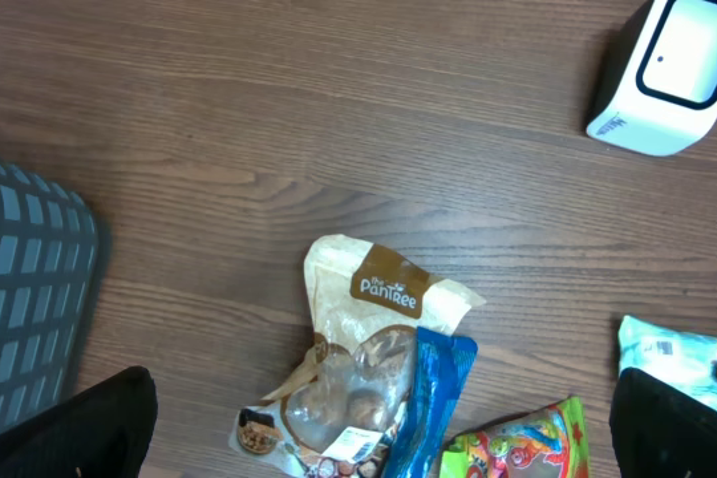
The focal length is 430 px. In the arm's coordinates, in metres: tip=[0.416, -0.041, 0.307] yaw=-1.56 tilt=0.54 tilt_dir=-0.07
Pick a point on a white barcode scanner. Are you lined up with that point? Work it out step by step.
White barcode scanner: at (681, 48)
Where the gripper would land: (359, 308)
Error right in the picture ≈ 0.262 m
Error up in the picture ≈ 0.218 m
Picture right, in the arm's axes = (cos(yaw), sin(yaw)) = (cos(-1.56), sin(-1.56)) = (0.011, -1.000)
Picture up, in the arm's axes = (-sin(yaw), cos(yaw)) = (1.000, 0.011)
Move = error right · picture right + error up · picture up = 0.262 · (0.011, -1.000) + 0.218 · (1.000, 0.011) = (0.221, -0.260) m
Target = tip + move = (0.416, -0.041) + (0.221, -0.260) = (0.637, -0.301) m
Length of the move = √(0.221² + (-0.260)²) = 0.341 m
Lined up (within 0.02 m)? 0.341 ≥ 0.02, so no
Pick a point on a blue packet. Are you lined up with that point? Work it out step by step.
Blue packet: at (445, 352)
Where the gripper would land: (359, 308)
Error right in the picture ≈ 0.076 m
Error up in the picture ≈ -0.039 m
Picture right, in the arm's axes = (cos(yaw), sin(yaw)) = (cos(-1.56), sin(-1.56)) = (0.011, -1.000)
Picture up, in the arm's axes = (-sin(yaw), cos(yaw)) = (1.000, 0.011)
Move = error right · picture right + error up · picture up = 0.076 · (0.011, -1.000) + (-0.039) · (1.000, 0.011) = (-0.038, -0.076) m
Target = tip + move = (0.416, -0.041) + (-0.038, -0.076) = (0.378, -0.117) m
Length of the move = √((-0.038)² + (-0.076)²) = 0.085 m
Lined up (within 0.02 m)? 0.085 ≥ 0.02, so no
